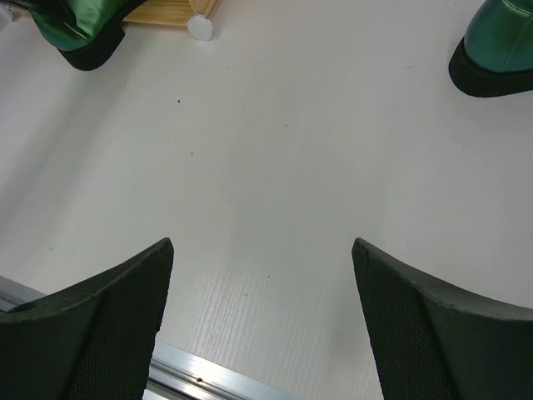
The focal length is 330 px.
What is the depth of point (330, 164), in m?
0.355
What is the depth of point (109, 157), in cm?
41.8
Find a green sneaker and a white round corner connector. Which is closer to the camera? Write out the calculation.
Green sneaker: pixel (491, 64), depth ≈ 31.8 cm
White round corner connector: pixel (198, 25), depth ≈ 45.1 cm
Compare the depths: 31.8 < 45.1
Closer to the camera: green sneaker
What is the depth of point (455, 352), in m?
0.069
